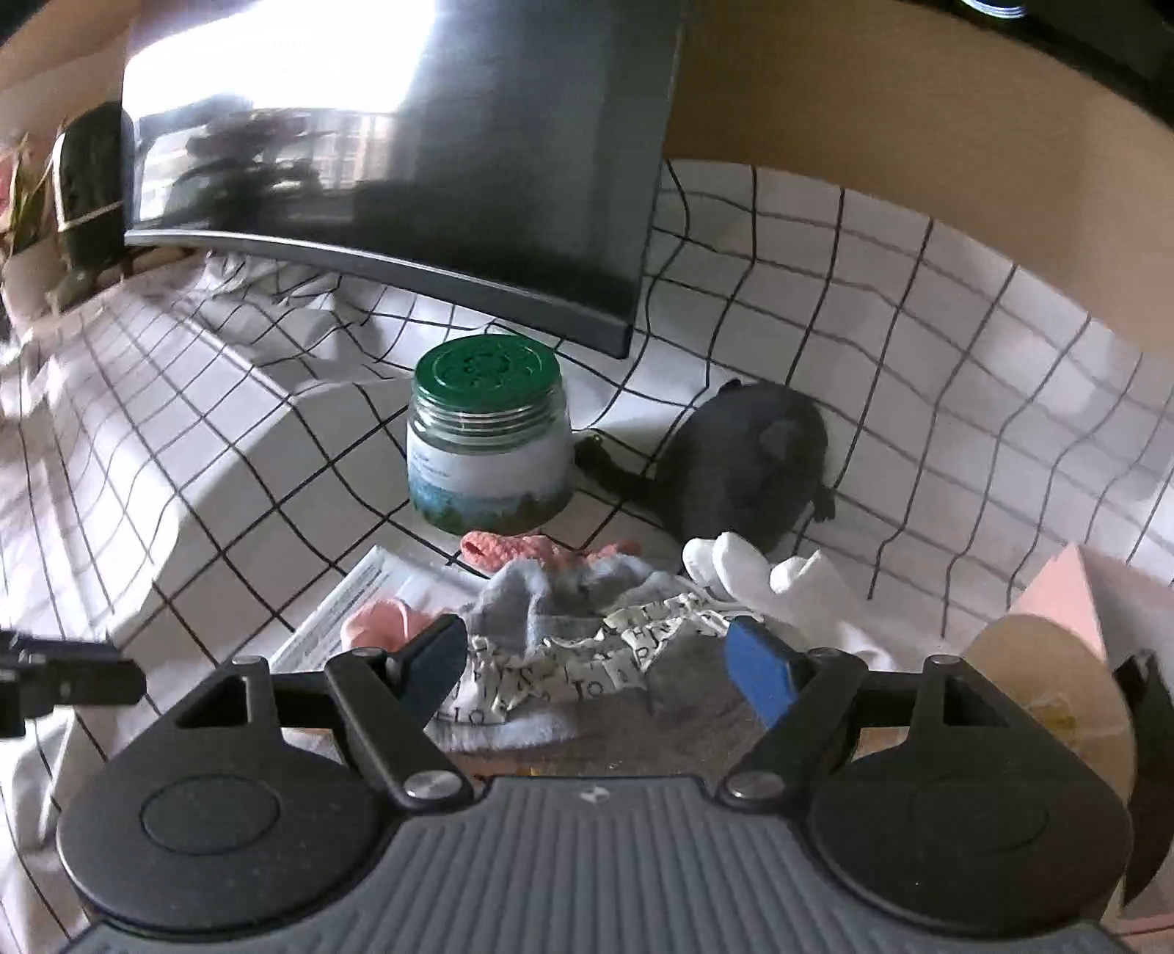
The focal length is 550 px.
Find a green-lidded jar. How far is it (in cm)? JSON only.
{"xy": [491, 452], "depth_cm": 22.2}
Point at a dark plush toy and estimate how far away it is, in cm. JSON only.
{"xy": [743, 465], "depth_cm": 22.5}
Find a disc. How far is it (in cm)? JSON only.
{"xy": [1037, 660], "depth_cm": 11.1}
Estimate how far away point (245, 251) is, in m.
0.356
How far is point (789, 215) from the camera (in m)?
0.255
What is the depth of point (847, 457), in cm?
26.9
